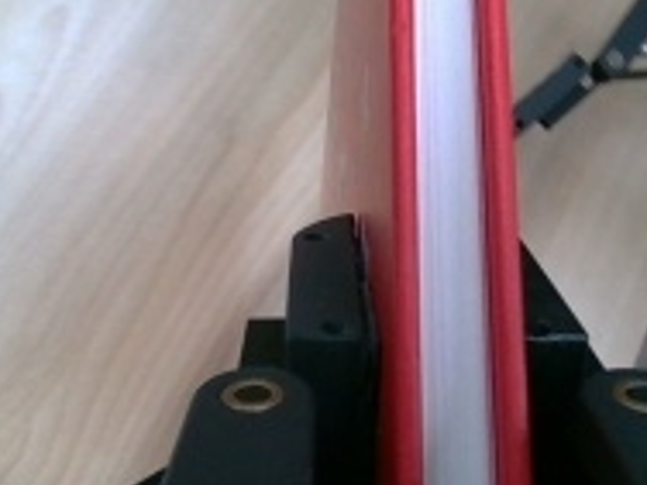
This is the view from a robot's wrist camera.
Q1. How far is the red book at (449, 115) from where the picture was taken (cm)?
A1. about 8 cm

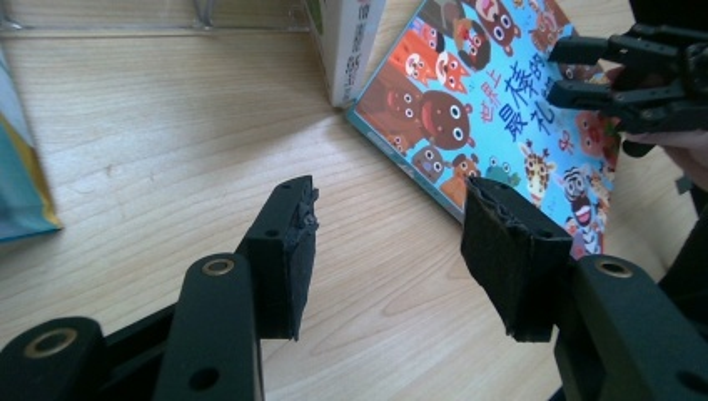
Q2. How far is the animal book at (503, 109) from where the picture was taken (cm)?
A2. about 28 cm

